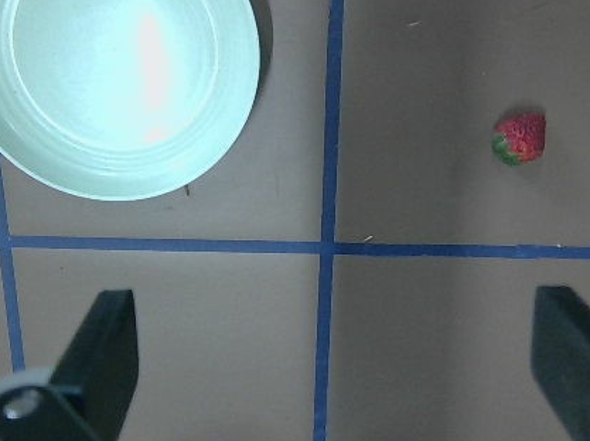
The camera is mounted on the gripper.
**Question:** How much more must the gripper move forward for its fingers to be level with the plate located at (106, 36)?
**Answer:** 0.285 m

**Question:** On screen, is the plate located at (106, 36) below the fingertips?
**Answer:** no

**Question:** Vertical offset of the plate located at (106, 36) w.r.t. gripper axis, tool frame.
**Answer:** up 0.049 m

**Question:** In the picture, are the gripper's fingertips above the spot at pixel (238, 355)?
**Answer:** yes

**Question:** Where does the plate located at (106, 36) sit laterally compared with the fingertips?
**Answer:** left 0.135 m

